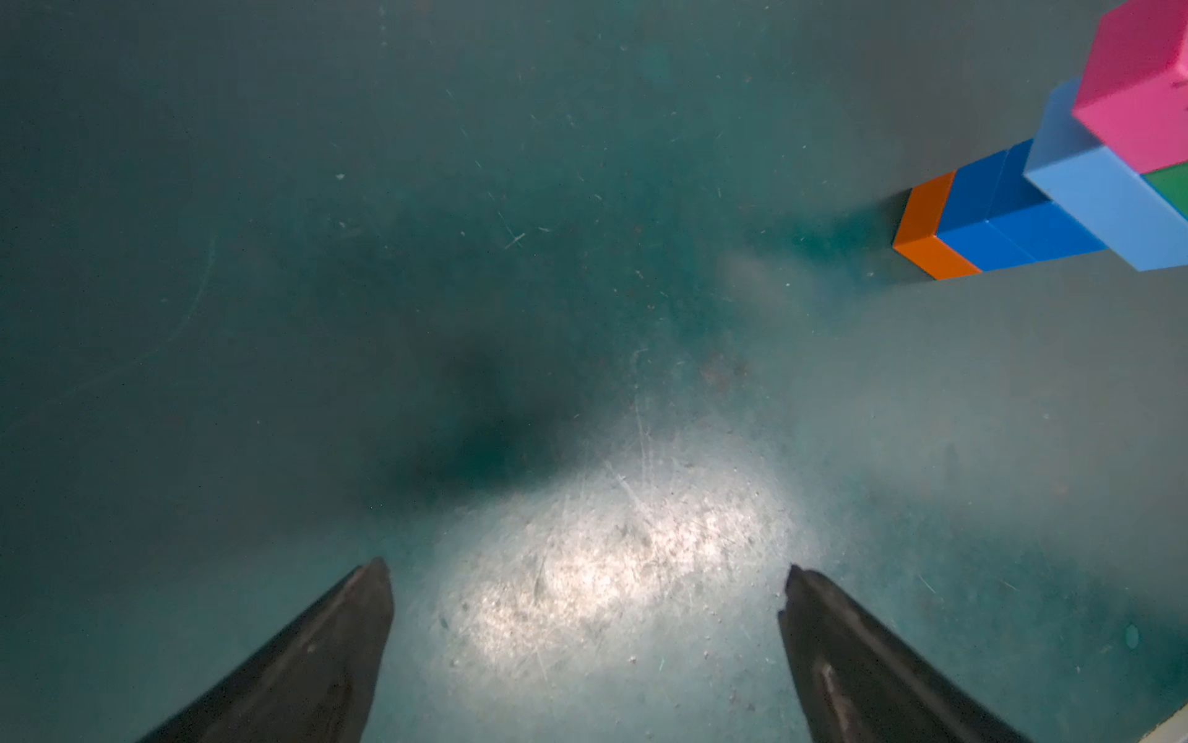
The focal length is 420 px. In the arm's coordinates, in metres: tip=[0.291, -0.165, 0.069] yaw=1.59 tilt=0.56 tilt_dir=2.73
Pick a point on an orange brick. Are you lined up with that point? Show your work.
Orange brick: at (917, 243)
Spot straight below the gripper: (549, 515)
Gap right in the picture ≈ 0.159 m
Gap up in the picture ≈ 0.101 m
Picture right, in the arm's axes = (cos(yaw), sin(yaw)) = (cos(1.59), sin(1.59)) = (-0.019, 1.000)
Picture up, in the arm's axes = (-sin(yaw), cos(yaw)) = (-1.000, -0.019)
Move = gap right · picture right + gap up · picture up = 0.159 · (-0.019, 1.000) + 0.101 · (-1.000, -0.019) = (-0.104, 0.157) m
Goal = tip + move = (0.291, -0.165) + (-0.104, 0.157) = (0.187, -0.008) m
Distance to move = √((-0.104)² + 0.157²) = 0.188 m
Lined up (within 0.02 m)? 0.188 ≥ 0.02, so no
